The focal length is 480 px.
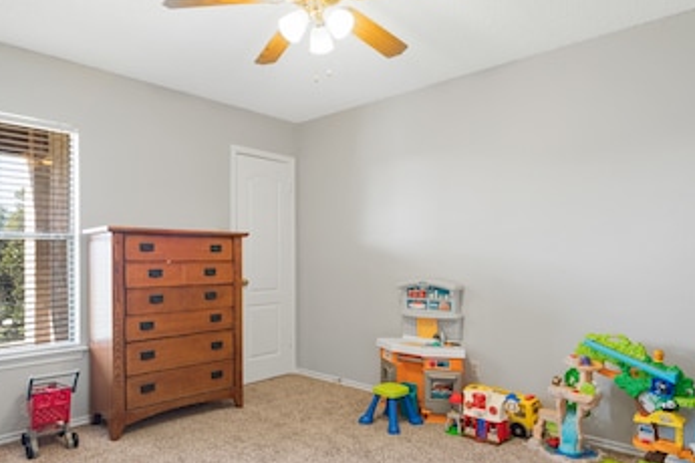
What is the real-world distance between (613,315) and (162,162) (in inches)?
128

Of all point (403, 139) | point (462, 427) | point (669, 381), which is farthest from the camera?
point (403, 139)

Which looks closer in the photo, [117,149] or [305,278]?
[117,149]

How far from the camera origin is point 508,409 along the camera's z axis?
2.85 meters

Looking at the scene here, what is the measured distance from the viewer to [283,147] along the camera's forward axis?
4.56 meters

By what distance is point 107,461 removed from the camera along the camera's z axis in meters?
2.54

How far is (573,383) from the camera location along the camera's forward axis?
2.75 m

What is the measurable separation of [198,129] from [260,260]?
1.23 m

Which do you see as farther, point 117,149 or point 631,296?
point 117,149

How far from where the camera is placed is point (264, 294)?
433 centimetres

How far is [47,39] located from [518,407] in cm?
356

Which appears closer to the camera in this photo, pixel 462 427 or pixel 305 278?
pixel 462 427

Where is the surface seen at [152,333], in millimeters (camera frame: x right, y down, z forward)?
(-1258, 663, 3051)

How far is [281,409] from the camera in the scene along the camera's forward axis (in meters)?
3.45

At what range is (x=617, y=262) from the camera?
282cm

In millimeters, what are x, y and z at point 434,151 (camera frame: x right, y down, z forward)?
(645, -584, 3684)

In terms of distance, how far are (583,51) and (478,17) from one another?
777mm

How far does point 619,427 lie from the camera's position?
2737mm

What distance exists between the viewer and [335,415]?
332 cm

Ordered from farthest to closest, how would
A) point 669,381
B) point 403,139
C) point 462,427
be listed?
point 403,139 > point 462,427 > point 669,381

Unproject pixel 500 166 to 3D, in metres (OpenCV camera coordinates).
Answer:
(1.04, -0.43, 3.33)

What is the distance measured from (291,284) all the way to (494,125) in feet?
7.57

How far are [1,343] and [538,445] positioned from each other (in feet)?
10.7
